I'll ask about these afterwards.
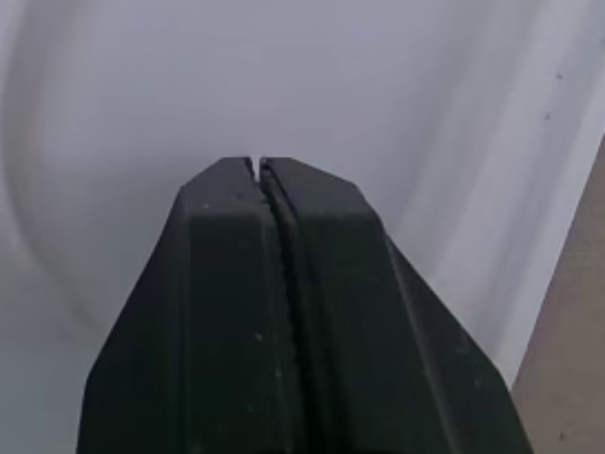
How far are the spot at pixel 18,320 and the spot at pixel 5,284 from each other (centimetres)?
0.4cm
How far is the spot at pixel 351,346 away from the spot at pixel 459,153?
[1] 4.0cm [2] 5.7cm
[2]
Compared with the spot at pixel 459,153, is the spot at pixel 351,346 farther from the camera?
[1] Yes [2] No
[2]
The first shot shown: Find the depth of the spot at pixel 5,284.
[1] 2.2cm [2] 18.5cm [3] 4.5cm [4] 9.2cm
[4]
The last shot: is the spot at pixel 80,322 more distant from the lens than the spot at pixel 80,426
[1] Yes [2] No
[1]
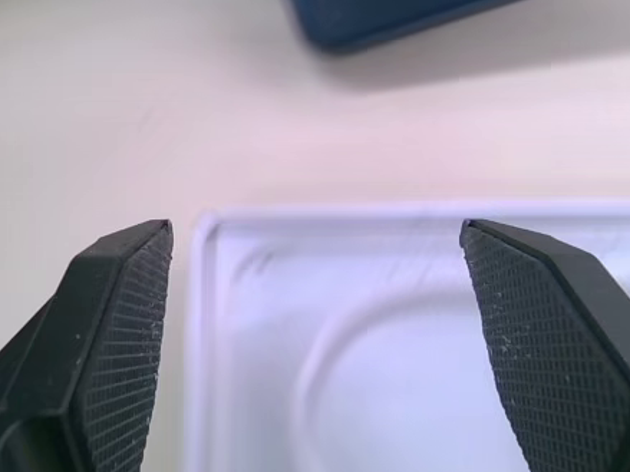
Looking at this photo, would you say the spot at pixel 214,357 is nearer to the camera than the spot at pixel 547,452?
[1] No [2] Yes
[1]
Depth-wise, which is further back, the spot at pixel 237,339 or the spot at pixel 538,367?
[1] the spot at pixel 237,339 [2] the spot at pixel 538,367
[1]
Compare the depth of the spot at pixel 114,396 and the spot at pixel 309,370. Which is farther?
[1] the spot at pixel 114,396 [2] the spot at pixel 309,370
[2]
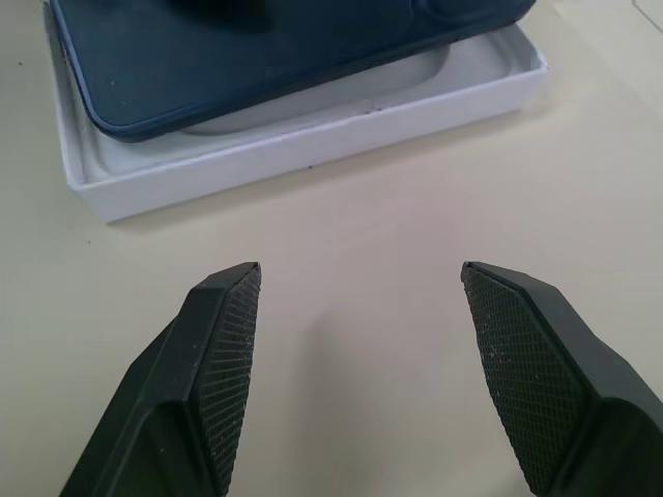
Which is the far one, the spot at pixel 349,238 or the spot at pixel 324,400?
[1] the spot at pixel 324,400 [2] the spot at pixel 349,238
[2]
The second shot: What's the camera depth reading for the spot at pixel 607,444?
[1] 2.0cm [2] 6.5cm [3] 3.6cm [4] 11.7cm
[2]
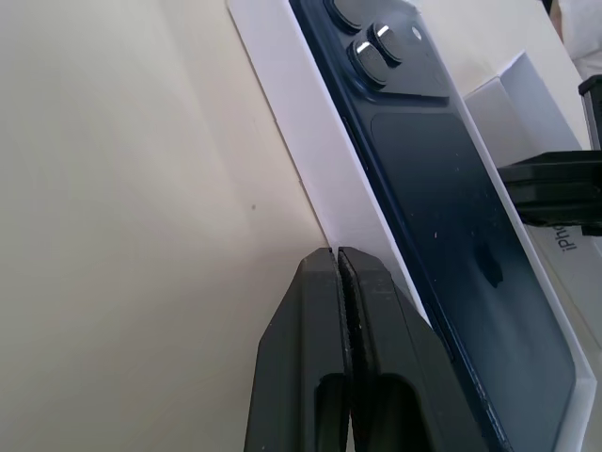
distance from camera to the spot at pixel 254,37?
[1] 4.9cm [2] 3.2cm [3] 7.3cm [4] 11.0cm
[4]
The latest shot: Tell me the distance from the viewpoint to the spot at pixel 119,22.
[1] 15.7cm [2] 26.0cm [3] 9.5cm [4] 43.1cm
[3]
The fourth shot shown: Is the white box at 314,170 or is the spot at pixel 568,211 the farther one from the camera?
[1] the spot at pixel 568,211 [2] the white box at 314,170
[1]
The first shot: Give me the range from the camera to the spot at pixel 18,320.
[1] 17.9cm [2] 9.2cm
[2]
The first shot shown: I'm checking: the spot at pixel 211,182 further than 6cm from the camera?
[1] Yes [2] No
[1]
